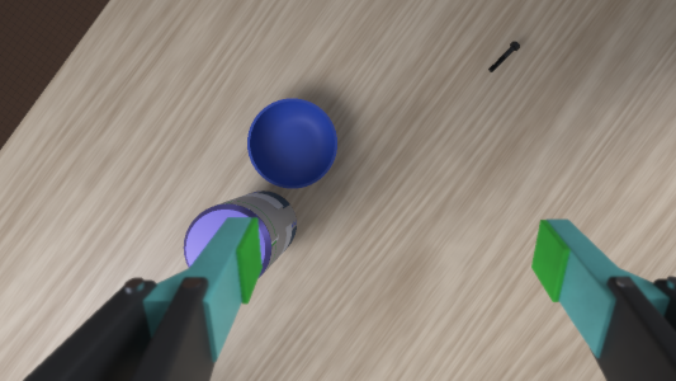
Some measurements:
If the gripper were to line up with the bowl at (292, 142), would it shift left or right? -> Left.
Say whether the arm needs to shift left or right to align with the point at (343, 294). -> Left.
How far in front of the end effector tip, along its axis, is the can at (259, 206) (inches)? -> Approx. 7.7 inches.
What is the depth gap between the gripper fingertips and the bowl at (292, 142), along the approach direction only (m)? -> Approx. 0.288 metres.
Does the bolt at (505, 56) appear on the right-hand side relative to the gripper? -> Yes.
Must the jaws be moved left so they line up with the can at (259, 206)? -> Yes.
